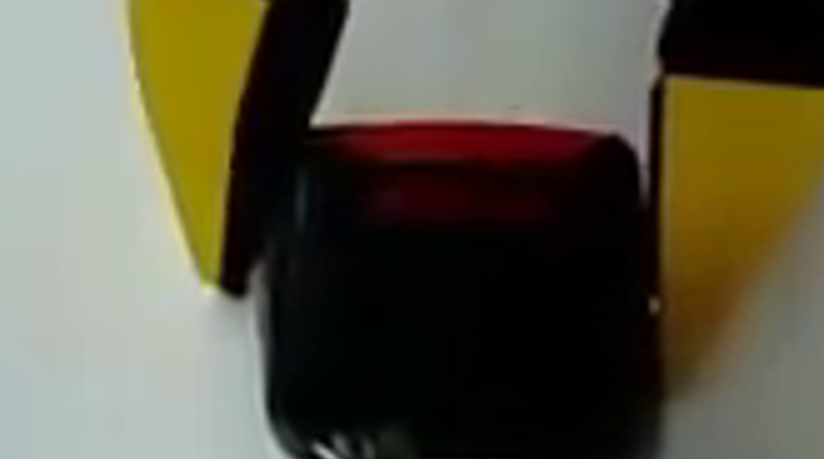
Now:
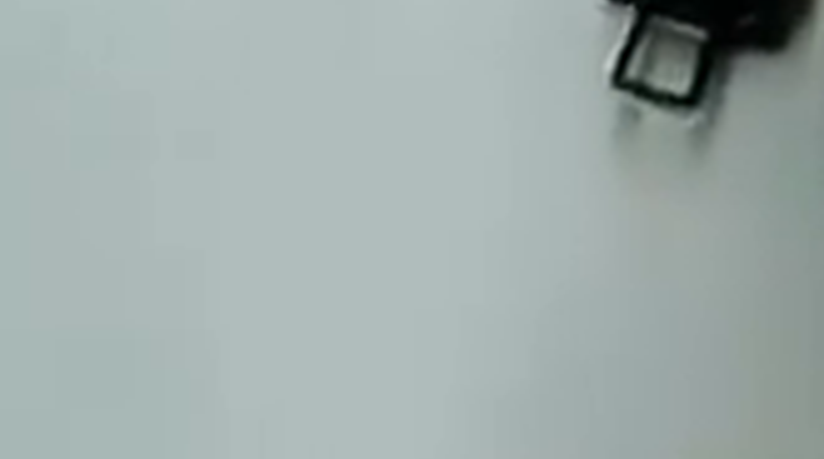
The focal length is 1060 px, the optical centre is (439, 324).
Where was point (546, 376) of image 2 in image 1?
hidden
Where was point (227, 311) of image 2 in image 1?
[52, 213]
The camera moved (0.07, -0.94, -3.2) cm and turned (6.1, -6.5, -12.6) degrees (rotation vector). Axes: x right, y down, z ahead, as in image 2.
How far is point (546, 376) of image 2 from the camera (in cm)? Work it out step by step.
Match in image 1: hidden, so can't triangulate
Depth ≈ 20.0 cm
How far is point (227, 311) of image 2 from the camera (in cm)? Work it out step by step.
Match in image 1: (52, 213)
Lens distortion: too large to triangulate
Depth ≈ 20.5 cm
